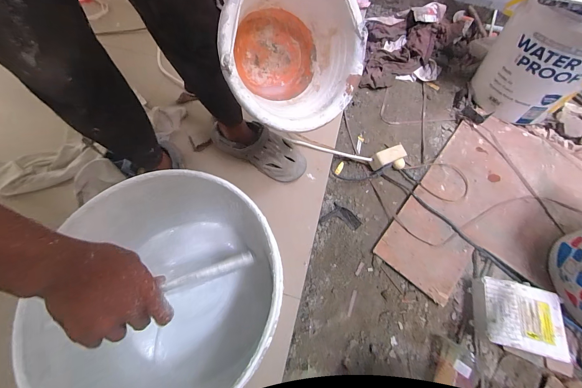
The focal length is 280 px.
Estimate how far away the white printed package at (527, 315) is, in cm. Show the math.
Opposite edges: (472, 282), (571, 362)
Real size ≈ 28.8 cm
Apparent size = √((571 − 472)² + (362 − 282)²) = 127 px
Distance from the camera = focal length × real size / apparent size = 280 × 28.8 / 127 = 63.5 cm
